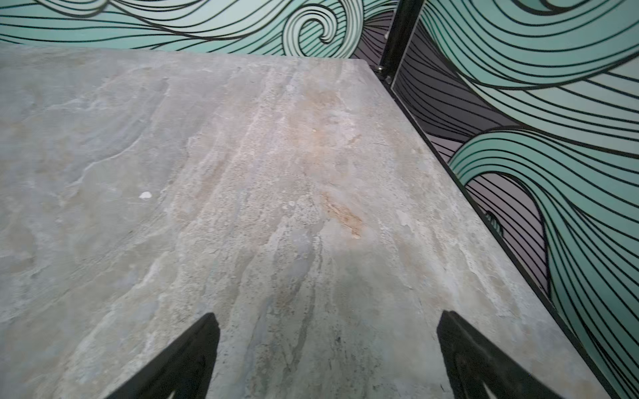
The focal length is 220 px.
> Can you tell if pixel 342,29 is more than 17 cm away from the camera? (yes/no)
yes
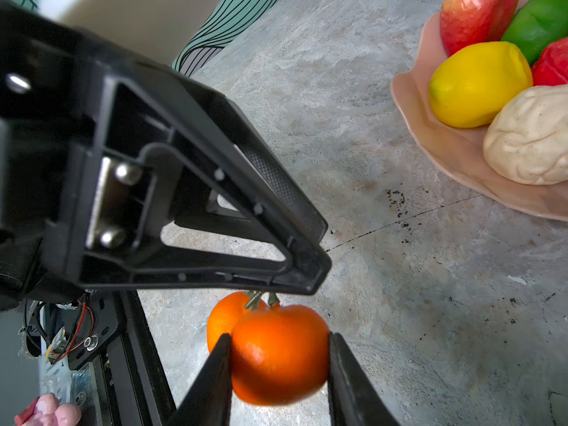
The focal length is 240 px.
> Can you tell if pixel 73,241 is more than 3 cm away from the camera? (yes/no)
yes
